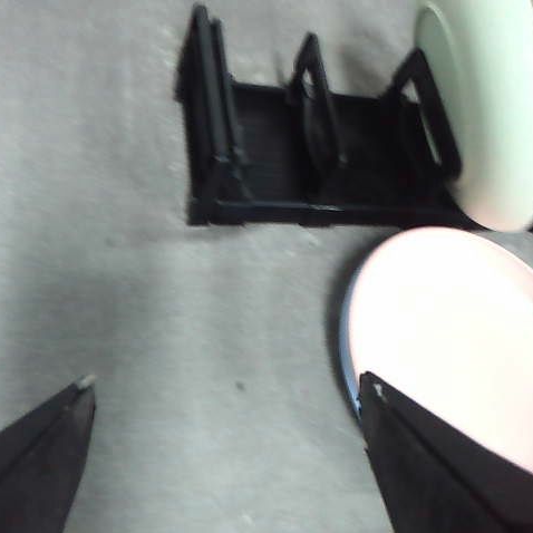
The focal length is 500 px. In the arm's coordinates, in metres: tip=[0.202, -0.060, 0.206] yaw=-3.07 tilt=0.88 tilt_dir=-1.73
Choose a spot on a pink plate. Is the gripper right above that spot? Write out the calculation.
Pink plate: pixel (456, 322)
Spot straight below the gripper: (143, 474)
Offset right in the image ≈ 0.225 m
Offset up in the image ≈ 0.110 m
Image right, in the arm's axes = (cos(yaw), sin(yaw)) = (cos(-3.07), sin(-3.07)) = (-0.997, -0.072)
Image up, in the arm's axes = (-sin(yaw), cos(yaw)) = (0.072, -0.997)
Move = offset right · image right + offset up · image up = 0.225 · (-0.997, -0.072) + 0.110 · (0.072, -0.997) = (-0.216, -0.126) m
New position = tip + move = (0.202, -0.060) + (-0.216, -0.126) = (-0.014, -0.186) m
Distance to move = √((-0.216)² + (-0.126)²) = 0.250 m
Lined up (within 0.02 m)? 0.250 ≥ 0.02, so no
